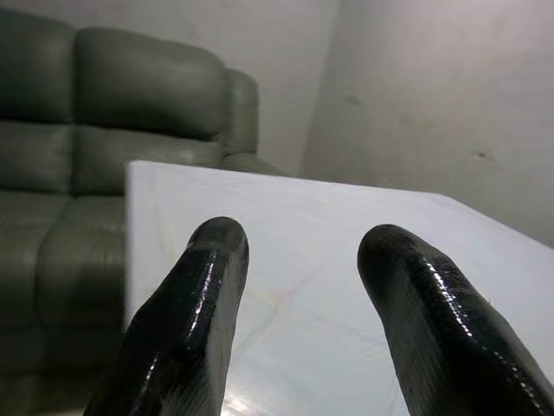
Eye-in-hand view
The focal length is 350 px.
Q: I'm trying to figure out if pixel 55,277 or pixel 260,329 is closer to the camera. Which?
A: pixel 260,329
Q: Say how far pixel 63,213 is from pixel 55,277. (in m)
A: 0.219 metres
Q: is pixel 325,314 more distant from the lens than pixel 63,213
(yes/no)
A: no
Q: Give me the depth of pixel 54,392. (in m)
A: 0.870 metres
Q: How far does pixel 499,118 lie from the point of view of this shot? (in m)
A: 0.925 metres
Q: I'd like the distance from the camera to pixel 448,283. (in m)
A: 0.068 metres
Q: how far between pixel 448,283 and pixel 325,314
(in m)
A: 0.275 metres
